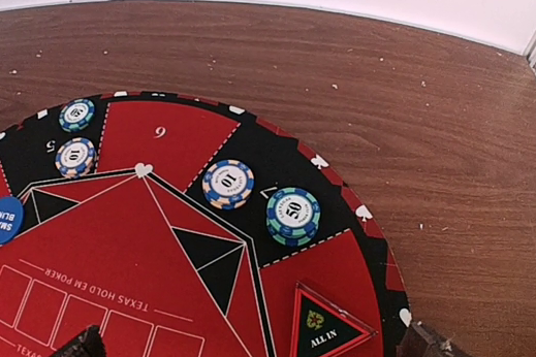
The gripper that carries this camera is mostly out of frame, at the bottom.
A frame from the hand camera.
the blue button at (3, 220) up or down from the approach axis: Down.
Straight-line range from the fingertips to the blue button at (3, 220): 0.282 m.
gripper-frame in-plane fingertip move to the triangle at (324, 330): 0.048 m right, then 0.102 m down.
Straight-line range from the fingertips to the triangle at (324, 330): 0.145 m.
